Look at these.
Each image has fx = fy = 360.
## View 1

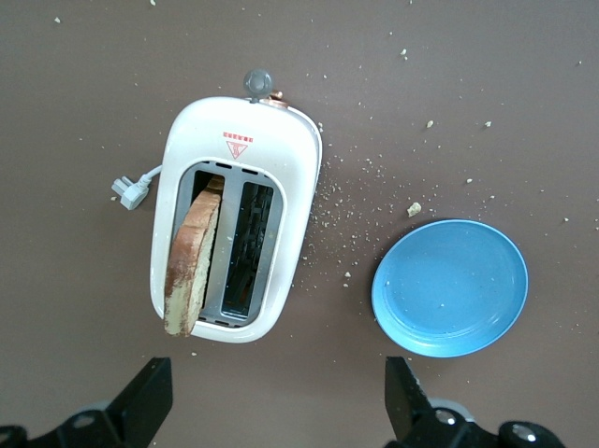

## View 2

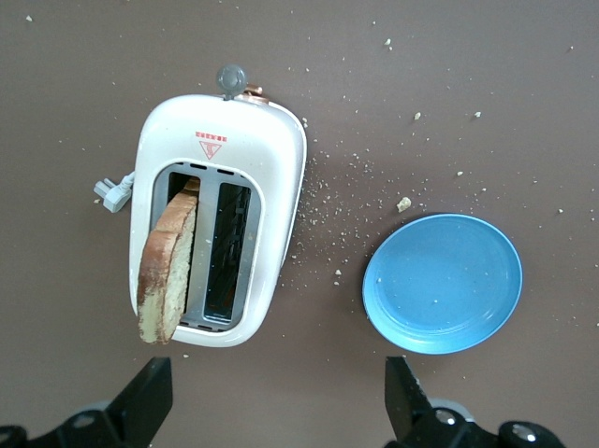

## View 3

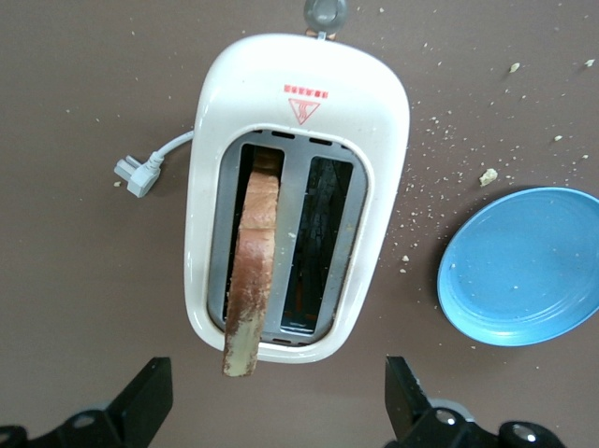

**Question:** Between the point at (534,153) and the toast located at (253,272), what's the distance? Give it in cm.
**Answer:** 34.0cm.

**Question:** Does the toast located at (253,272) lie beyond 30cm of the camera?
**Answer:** No.

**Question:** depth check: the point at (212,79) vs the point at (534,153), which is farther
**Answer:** The point at (534,153).

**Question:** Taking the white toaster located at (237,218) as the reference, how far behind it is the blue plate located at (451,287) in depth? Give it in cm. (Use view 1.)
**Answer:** 17.5cm.

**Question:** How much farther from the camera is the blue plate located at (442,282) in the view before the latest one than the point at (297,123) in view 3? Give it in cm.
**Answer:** 27.1cm.

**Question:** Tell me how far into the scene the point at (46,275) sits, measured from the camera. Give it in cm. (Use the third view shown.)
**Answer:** 42.6cm.

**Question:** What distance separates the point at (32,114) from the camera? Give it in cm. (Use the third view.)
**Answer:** 35.5cm.

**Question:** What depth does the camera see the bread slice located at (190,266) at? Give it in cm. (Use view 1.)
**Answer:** 24.5cm.

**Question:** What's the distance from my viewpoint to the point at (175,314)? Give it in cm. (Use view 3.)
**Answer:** 44.5cm.

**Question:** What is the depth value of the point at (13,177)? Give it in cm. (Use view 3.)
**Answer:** 38.0cm.

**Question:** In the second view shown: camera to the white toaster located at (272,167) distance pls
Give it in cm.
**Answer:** 27.7cm.

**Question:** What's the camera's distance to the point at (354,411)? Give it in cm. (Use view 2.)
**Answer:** 55.3cm.

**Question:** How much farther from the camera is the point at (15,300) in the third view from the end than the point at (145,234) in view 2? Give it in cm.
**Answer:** 22.7cm.

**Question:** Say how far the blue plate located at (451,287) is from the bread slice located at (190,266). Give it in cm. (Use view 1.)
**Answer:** 36.7cm.

